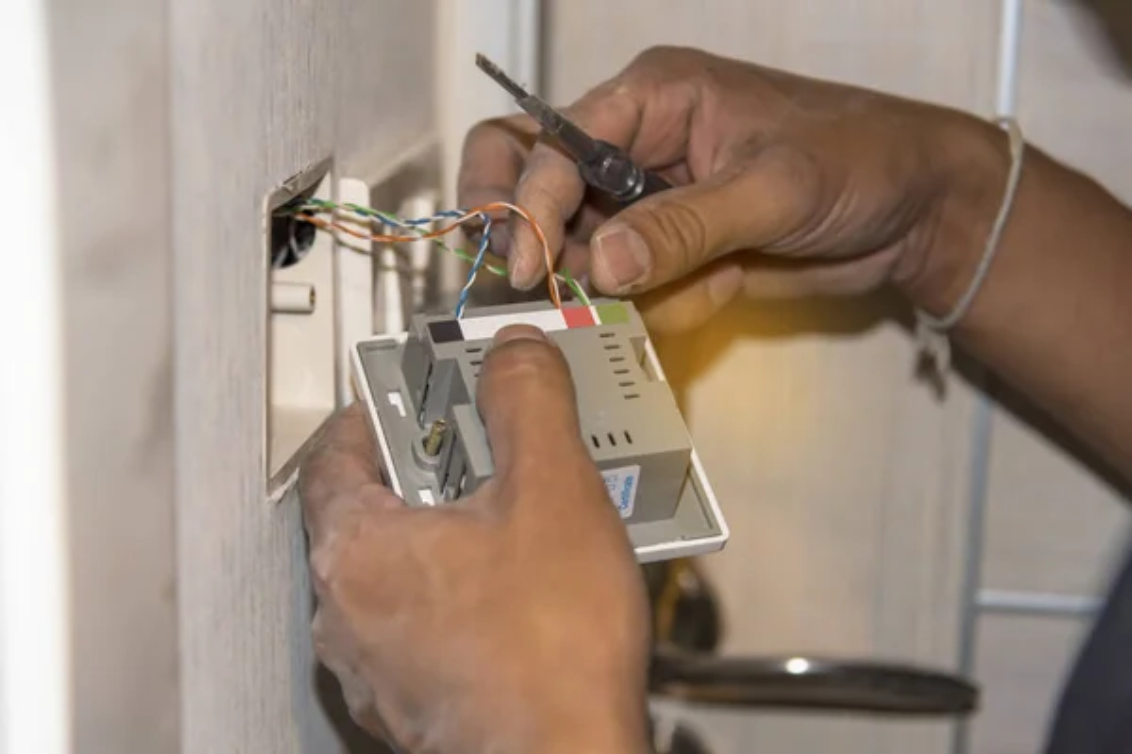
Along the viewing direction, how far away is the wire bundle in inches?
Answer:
About 23.3 in.
